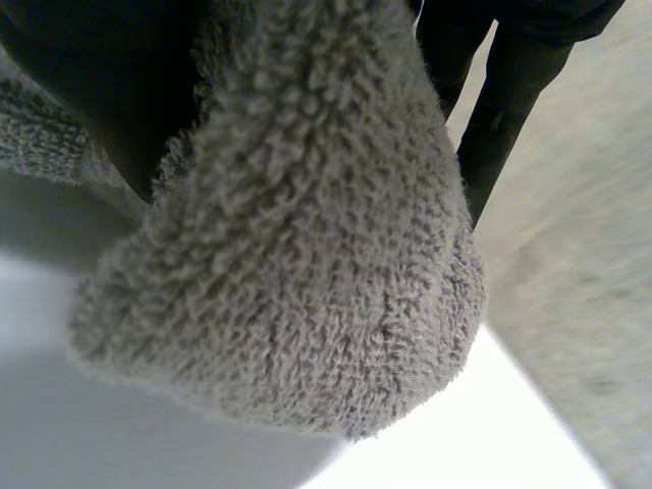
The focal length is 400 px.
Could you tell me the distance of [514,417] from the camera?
387mm

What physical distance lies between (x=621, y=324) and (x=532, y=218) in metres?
0.179

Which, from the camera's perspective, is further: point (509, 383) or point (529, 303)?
point (529, 303)

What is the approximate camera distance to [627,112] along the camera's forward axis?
21.56 inches

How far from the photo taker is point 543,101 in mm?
608

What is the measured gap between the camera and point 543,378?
55.5cm

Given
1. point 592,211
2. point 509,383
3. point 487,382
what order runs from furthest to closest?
point 592,211 > point 509,383 > point 487,382

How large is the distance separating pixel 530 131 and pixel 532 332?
302 millimetres

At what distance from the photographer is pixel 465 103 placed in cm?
67.4

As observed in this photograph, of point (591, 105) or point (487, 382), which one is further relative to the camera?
point (591, 105)

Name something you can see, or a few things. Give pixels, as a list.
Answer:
- towel (307, 265)

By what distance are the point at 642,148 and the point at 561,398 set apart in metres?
0.354

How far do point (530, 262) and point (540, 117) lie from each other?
8.75 inches

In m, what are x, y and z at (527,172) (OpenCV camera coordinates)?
(0.311, -0.104, 0.607)

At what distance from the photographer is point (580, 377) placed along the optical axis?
1.743 feet

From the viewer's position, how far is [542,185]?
593 mm

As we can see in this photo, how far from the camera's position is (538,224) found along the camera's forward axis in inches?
23.17

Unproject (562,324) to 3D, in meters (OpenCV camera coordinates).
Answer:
(0.333, 0.115, 0.551)
